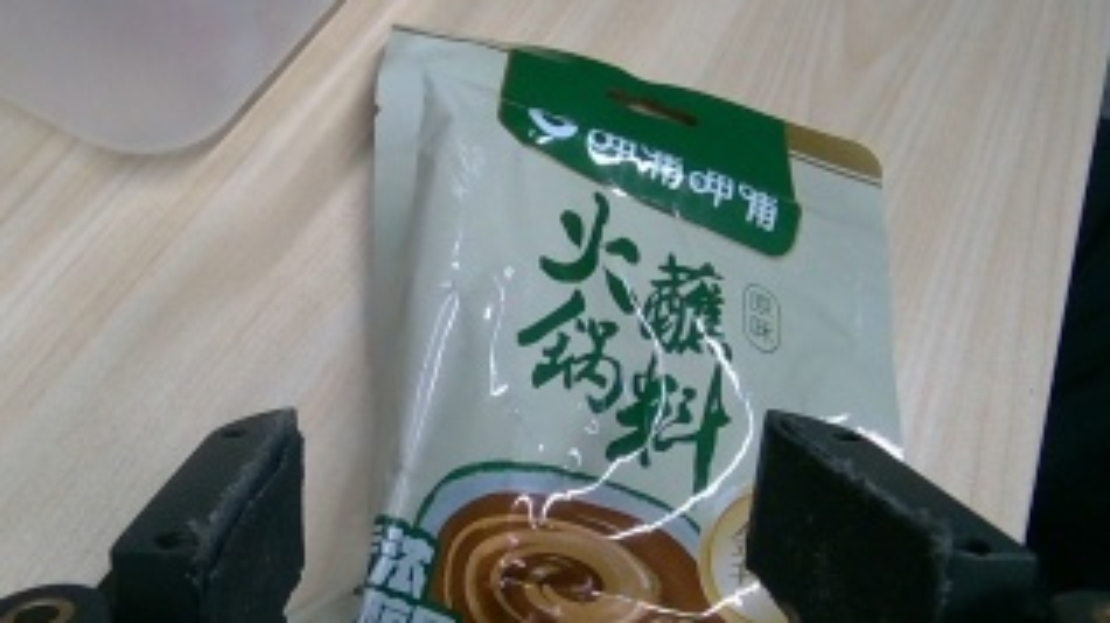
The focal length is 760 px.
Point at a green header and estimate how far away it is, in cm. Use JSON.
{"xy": [688, 148], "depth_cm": 17.5}
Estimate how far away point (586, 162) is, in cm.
16.2
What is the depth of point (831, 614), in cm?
8.3
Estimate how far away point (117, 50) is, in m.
0.173
